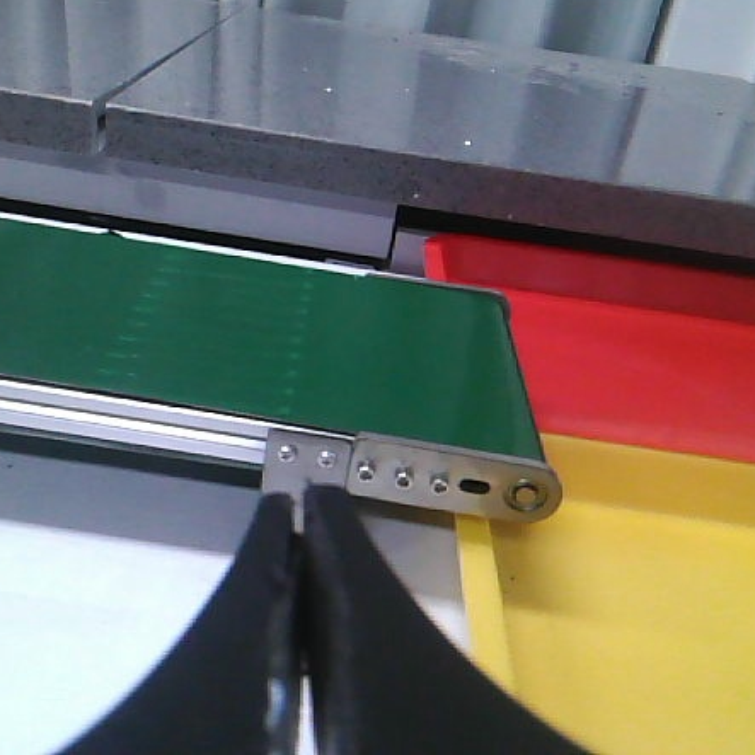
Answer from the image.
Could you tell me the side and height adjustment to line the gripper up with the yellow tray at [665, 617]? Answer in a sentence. For the TCP to aim directly at the yellow tray at [665, 617], the required in-plane correction is 0.149m to the right and 0.164m down.
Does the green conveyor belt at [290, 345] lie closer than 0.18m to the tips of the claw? No
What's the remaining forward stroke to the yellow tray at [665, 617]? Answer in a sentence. Along where the gripper points, the separation between its tips and the yellow tray at [665, 617] is 0.188m.
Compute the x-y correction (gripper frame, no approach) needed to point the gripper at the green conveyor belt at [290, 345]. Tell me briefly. Move 0.007m to the left and 0.070m down.
